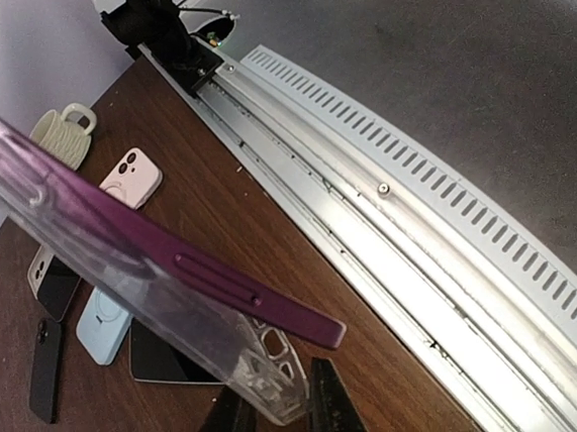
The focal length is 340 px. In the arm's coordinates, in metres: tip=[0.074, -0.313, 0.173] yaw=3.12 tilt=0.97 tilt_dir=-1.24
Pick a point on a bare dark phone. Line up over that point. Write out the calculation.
Bare dark phone: at (60, 285)
Where the gripper would land: (379, 361)
Gap right in the picture ≈ -0.401 m
Gap up in the picture ≈ 0.072 m
Picture right, in the arm's axes = (cos(yaw), sin(yaw)) = (cos(3.12), sin(3.12)) = (-1.000, 0.022)
Picture up, in the arm's axes = (-sin(yaw), cos(yaw)) = (-0.022, -1.000)
Move = gap right * picture right + gap up * picture up = -0.401 * (-1.000, 0.022) + 0.072 * (-0.022, -1.000) = (0.399, -0.081) m
Goal = tip + move = (0.074, -0.313) + (0.399, -0.081) = (0.473, -0.394) m
Length of the move = sqrt(0.399^2 + (-0.081)^2) = 0.407 m
Lined up to begin with (within 0.02 m)? 0.407 >= 0.02, so no
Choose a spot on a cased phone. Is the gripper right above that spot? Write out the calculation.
Cased phone: at (133, 180)
Where the gripper would land: (379, 361)
Gap right in the picture ≈ -0.272 m
Gap up in the picture ≈ 0.205 m
Picture right, in the arm's axes = (cos(yaw), sin(yaw)) = (cos(3.12), sin(3.12)) = (-1.000, 0.022)
Picture up, in the arm's axes = (-sin(yaw), cos(yaw)) = (-0.022, -1.000)
Move = gap right * picture right + gap up * picture up = -0.272 * (-1.000, 0.022) + 0.205 * (-0.022, -1.000) = (0.267, -0.211) m
Goal = tip + move = (0.074, -0.313) + (0.267, -0.211) = (0.341, -0.524) m
Length of the move = sqrt(0.267^2 + (-0.211)^2) = 0.340 m
Lined up (within 0.02 m)? 0.340 >= 0.02, so no
